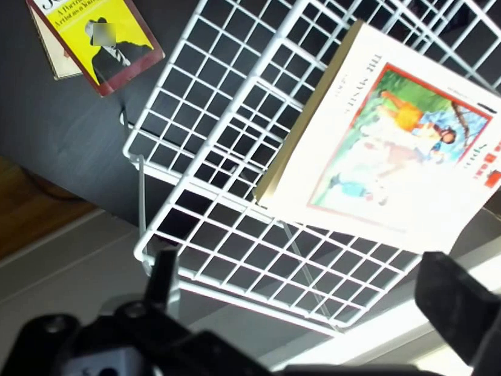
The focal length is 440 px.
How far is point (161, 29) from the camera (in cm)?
60.9
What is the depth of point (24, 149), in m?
0.662
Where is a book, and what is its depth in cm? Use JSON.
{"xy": [406, 143], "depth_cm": 32.1}
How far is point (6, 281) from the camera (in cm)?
121.0
